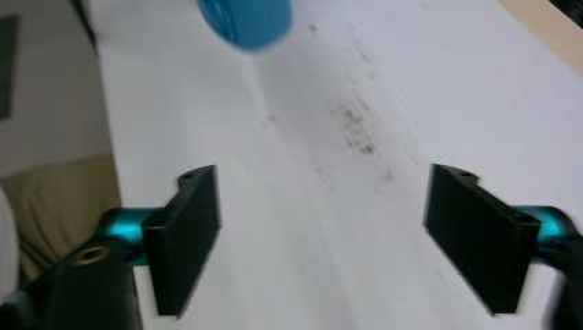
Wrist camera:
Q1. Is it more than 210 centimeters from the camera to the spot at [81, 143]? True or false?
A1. false

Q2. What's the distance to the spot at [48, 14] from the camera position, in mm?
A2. 1297 millimeters

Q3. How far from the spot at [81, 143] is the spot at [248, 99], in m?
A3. 0.96 meters

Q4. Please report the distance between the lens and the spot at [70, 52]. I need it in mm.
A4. 1196 millimeters

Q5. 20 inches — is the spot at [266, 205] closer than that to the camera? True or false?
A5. true

